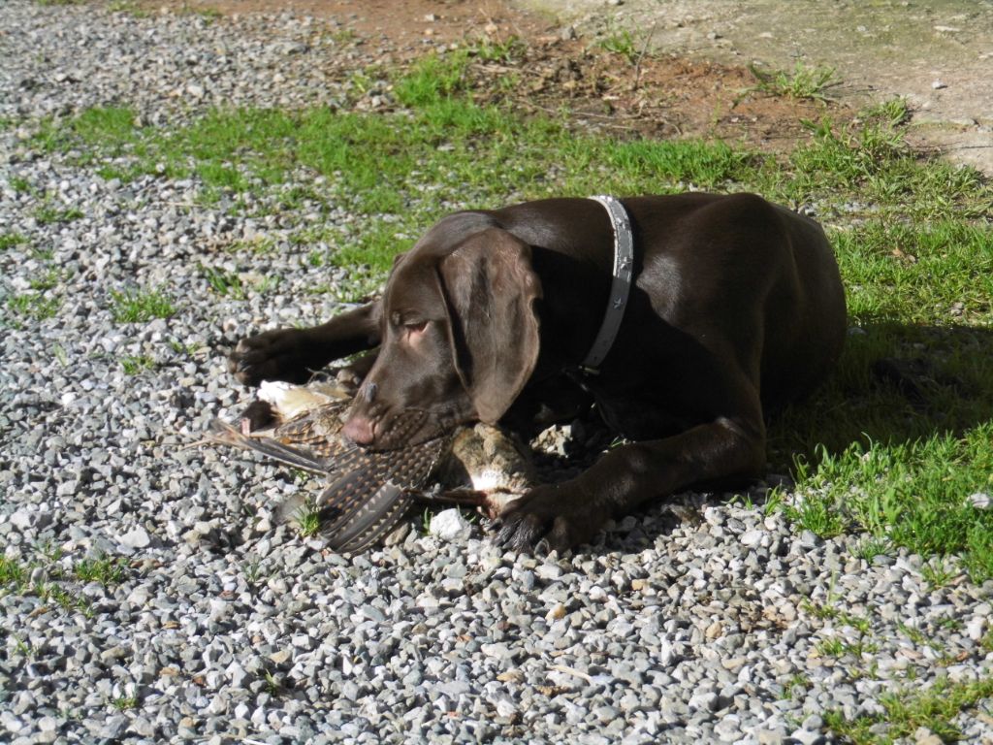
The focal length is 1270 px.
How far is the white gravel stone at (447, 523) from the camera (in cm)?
446.5
